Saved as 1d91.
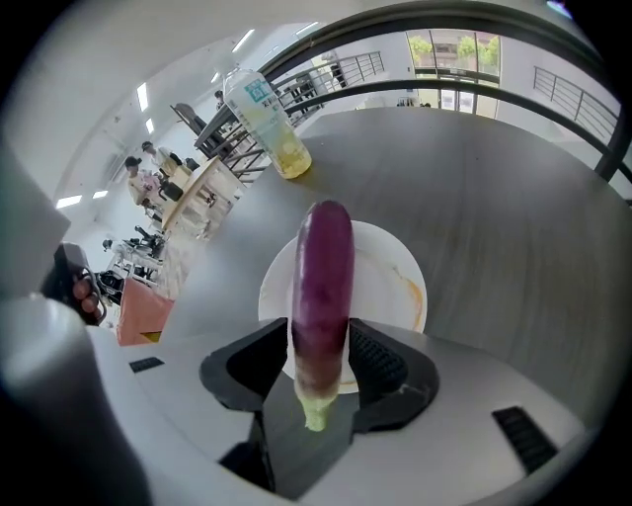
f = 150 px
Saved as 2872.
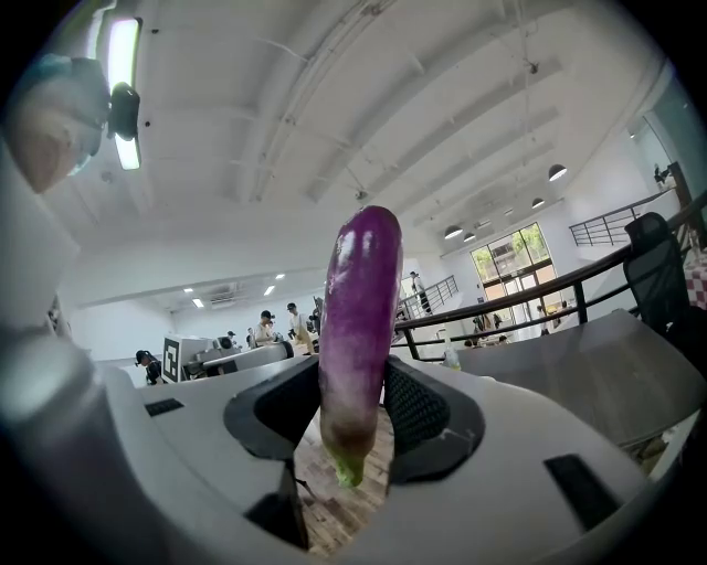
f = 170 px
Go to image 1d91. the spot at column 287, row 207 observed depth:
21.9 cm
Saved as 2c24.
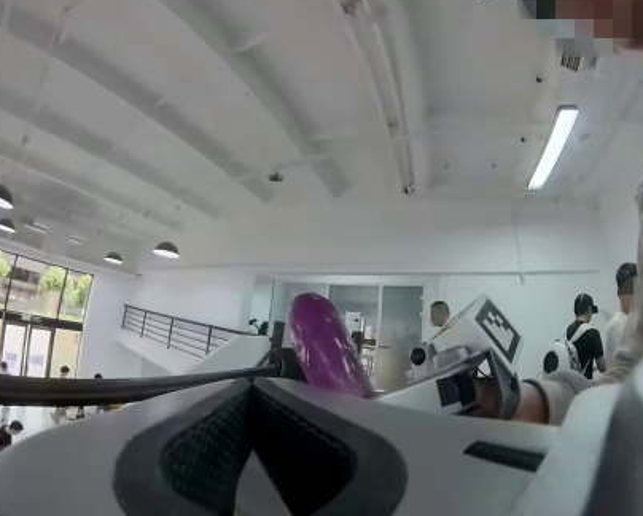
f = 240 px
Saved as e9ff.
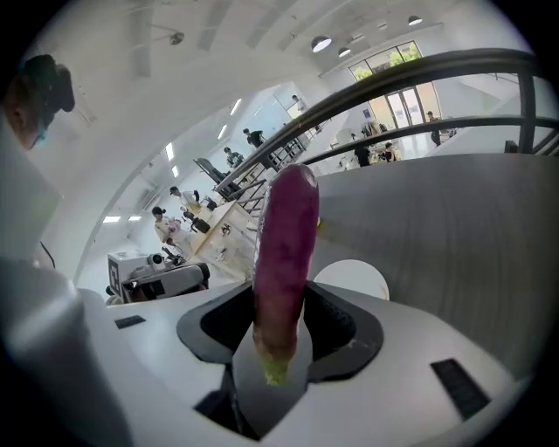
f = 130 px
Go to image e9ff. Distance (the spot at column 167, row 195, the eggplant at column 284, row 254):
729.6 cm
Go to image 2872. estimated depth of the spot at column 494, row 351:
82.2 cm
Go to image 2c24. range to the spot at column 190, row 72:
203.3 cm
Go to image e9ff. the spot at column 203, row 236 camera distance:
154.8 cm
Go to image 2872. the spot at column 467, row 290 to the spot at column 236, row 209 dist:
910.8 cm
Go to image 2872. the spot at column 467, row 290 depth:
721.3 cm
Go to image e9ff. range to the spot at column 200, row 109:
183.8 cm
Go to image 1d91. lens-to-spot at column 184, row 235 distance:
240.3 cm
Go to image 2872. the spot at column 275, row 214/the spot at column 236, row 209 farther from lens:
The spot at column 275, row 214
